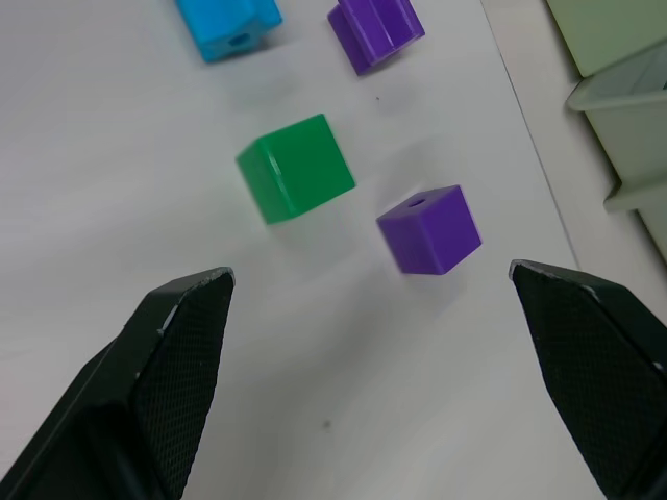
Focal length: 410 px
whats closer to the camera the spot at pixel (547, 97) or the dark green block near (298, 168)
The dark green block near (298, 168)
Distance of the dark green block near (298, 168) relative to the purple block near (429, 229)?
6.0 centimeters
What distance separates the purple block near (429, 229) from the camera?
16.4 centimeters
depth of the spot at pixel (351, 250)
17.4 centimeters
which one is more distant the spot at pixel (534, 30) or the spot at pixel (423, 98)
The spot at pixel (534, 30)
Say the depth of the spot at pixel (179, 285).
8.0 centimeters
